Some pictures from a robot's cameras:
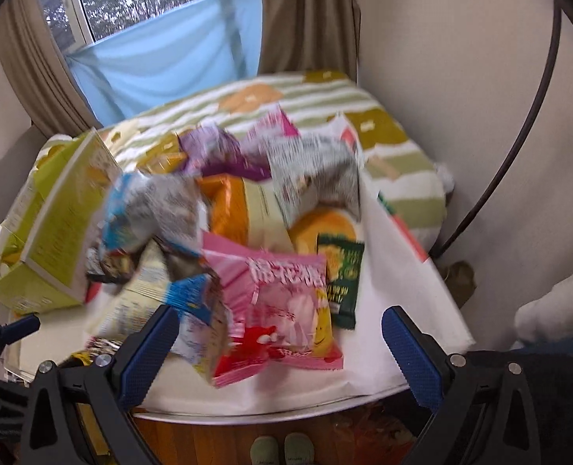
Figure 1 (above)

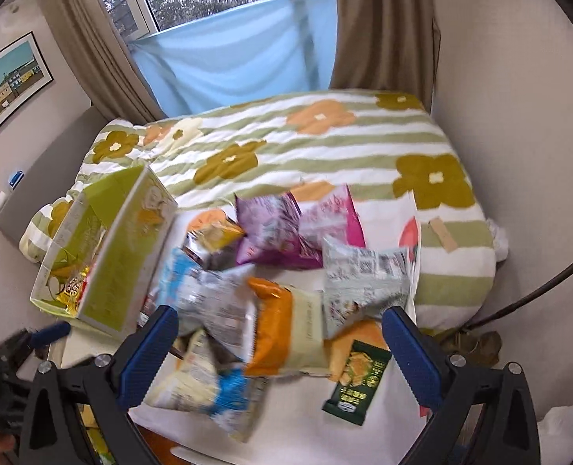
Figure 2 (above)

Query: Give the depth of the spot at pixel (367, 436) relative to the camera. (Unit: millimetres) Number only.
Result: 194
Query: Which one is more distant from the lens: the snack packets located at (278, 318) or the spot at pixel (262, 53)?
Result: spot at pixel (262, 53)
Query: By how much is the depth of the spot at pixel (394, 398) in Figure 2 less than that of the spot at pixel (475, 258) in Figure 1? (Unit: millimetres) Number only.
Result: 418
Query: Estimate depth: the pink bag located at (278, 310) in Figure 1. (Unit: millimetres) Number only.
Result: 172
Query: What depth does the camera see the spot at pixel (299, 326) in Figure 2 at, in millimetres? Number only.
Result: 244
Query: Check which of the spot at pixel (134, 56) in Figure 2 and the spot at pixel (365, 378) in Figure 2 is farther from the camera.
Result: spot at pixel (134, 56) in Figure 2
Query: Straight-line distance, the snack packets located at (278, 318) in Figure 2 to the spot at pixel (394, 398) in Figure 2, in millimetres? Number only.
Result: 175
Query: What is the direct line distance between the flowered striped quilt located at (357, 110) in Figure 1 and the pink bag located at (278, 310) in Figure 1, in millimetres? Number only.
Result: 840
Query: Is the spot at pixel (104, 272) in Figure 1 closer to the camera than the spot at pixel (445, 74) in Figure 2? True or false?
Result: true
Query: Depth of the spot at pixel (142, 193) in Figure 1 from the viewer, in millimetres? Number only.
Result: 200
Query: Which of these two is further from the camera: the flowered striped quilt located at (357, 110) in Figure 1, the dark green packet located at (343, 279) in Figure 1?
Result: flowered striped quilt
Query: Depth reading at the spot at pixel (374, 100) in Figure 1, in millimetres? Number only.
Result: 820
